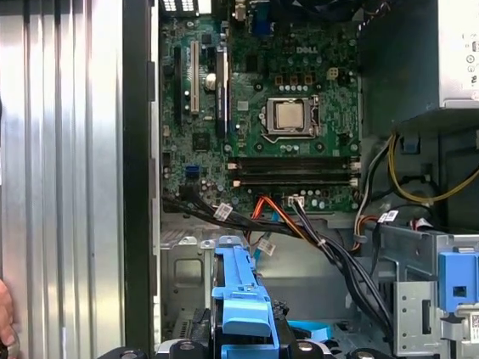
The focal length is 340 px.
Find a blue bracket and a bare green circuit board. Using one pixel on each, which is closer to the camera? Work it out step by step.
Blue bracket: at (465, 272), depth ≈ 26.2 cm
Bare green circuit board: at (293, 70), depth ≈ 41.5 cm
Depths: 26.2 < 41.5
Answer: blue bracket
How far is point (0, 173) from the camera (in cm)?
43.1
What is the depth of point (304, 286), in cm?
43.1
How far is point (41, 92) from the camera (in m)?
0.43
